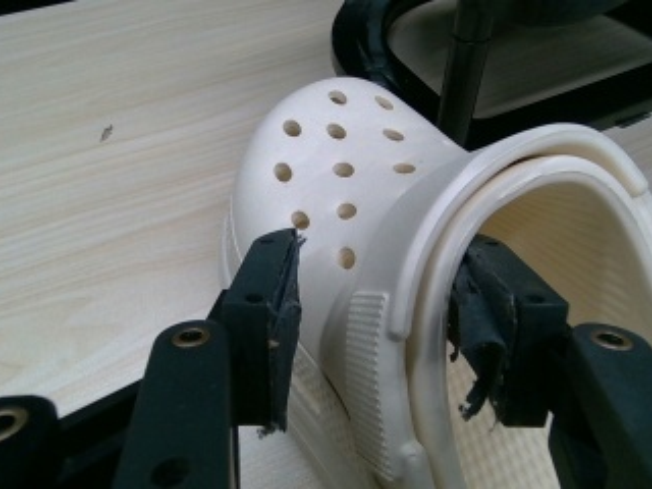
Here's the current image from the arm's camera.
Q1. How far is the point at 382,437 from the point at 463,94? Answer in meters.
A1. 0.161 m

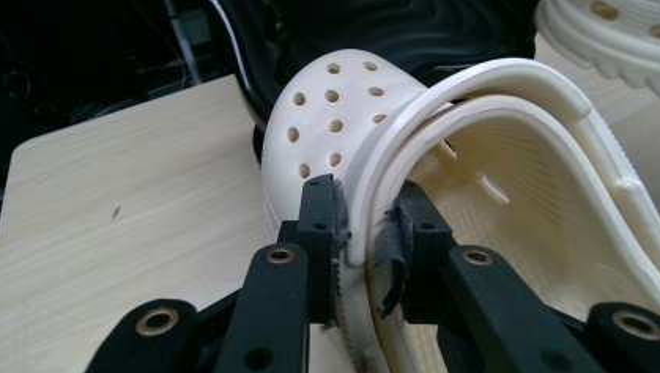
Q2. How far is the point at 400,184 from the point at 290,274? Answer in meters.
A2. 0.042 m

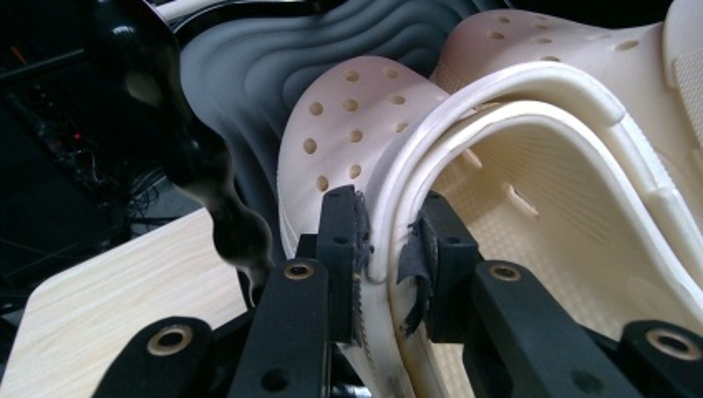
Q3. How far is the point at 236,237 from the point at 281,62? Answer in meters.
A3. 0.194 m

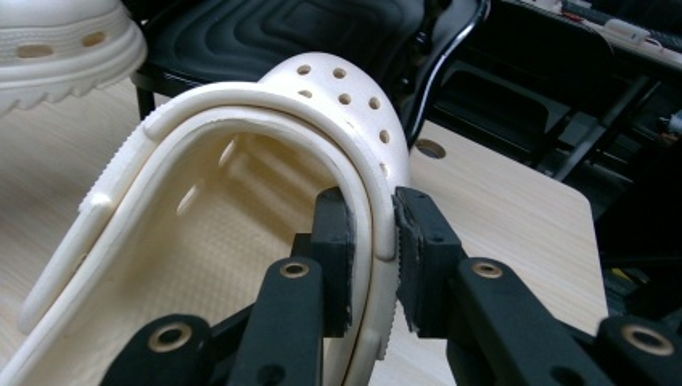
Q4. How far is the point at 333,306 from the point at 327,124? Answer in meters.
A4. 0.047 m

